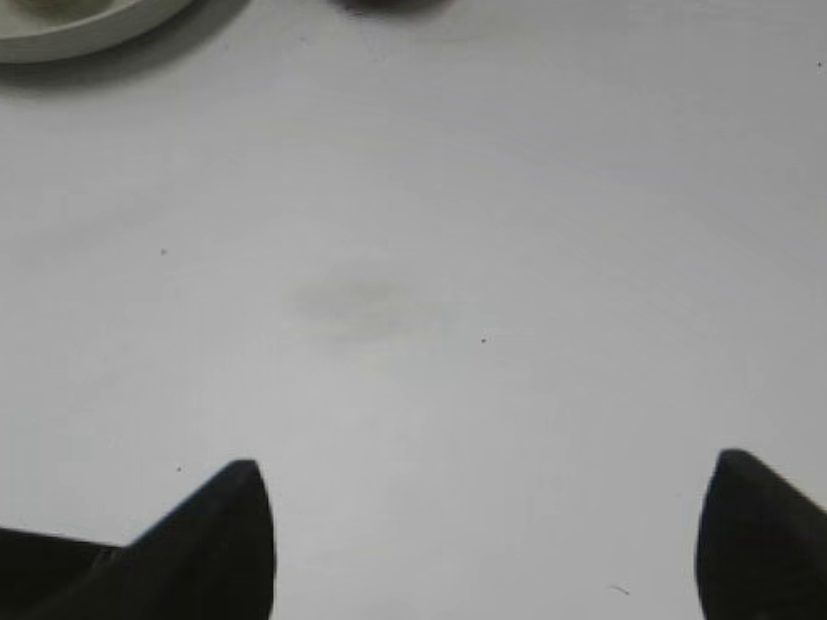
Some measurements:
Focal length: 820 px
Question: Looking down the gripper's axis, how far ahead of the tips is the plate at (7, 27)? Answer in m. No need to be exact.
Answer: 0.31

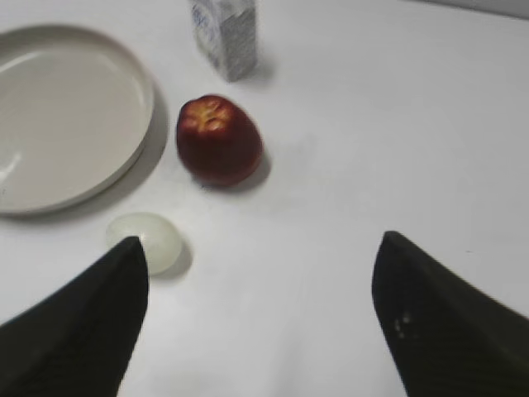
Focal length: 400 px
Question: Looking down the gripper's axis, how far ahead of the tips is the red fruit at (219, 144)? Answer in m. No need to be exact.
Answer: 0.16

